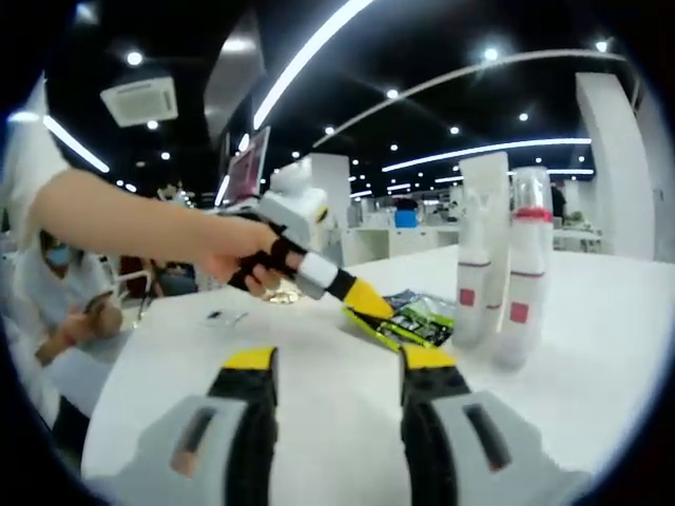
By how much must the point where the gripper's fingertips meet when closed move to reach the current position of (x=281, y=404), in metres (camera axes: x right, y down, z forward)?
(-0.054, 0.057, 0.003)

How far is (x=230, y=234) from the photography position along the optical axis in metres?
0.199

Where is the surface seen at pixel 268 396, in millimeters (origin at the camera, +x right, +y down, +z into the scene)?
(-27, 56, 69)

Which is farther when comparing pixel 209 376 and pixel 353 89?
pixel 353 89

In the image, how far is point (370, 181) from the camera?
5389mm

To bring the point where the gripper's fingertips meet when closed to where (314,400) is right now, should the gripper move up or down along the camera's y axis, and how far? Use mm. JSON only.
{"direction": "down", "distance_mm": 55}

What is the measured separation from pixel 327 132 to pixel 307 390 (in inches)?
173.92

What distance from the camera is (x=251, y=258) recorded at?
0.227 meters

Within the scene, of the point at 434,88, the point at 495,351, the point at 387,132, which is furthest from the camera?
the point at 387,132

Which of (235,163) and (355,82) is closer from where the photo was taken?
(235,163)

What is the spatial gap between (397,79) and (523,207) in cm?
310.1

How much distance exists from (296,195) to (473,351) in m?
0.238

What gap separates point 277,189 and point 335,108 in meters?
3.599

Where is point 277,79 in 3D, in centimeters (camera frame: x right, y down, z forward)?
(-70.4, -198.5, 190.5)

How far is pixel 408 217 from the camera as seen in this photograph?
308.5 centimetres

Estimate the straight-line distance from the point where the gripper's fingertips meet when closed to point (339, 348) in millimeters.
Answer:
95

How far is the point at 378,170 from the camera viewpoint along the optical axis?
5289 mm

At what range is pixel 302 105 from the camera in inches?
114.62

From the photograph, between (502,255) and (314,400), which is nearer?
(314,400)

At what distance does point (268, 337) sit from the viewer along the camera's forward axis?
237 millimetres

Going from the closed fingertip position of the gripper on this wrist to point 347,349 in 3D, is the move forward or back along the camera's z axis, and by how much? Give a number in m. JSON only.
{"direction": "forward", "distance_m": 0.081}

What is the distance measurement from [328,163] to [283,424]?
5057 mm

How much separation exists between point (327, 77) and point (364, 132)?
1825mm

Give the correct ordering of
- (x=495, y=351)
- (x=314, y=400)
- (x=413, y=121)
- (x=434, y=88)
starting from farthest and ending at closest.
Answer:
(x=413, y=121), (x=434, y=88), (x=495, y=351), (x=314, y=400)

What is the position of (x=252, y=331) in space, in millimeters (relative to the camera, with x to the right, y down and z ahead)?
(-109, 101, 251)

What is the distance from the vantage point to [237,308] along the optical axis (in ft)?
1.086

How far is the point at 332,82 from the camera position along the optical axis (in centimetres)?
234.2
